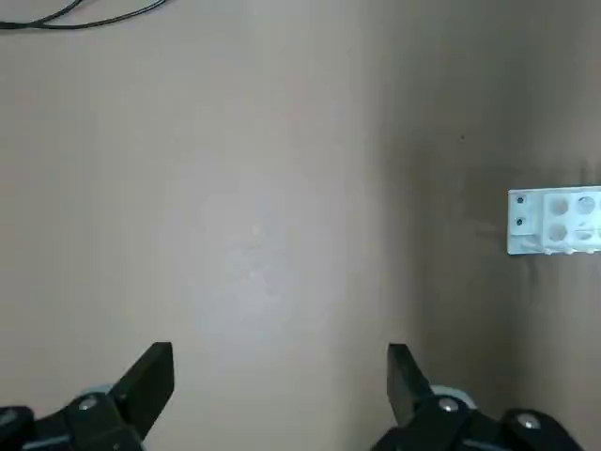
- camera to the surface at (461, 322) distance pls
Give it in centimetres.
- That's 59.4 cm.
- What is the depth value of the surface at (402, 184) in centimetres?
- I'd estimate 56.7 cm.
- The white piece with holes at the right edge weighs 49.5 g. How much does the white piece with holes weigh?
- It weighs 49.5 g.
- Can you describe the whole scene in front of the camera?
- Two black gripper fingers reach in from the bottom corners over a plain, mostly empty beige-grey surface. A white block with round holes sits at the right edge, partly cut off by the frame. A thin dark cable curves across the top left corner, and a soft shadow darkens the right side.
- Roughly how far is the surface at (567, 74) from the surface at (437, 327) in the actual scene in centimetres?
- I'd say 42.5 cm.
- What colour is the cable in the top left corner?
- The cable is black.
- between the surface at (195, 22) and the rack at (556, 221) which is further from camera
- Farther: the surface at (195, 22)
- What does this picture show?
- It shows a robot gripper above a nearly bare surface, with a white holed piece at the right edge and a dark cable at the top left.
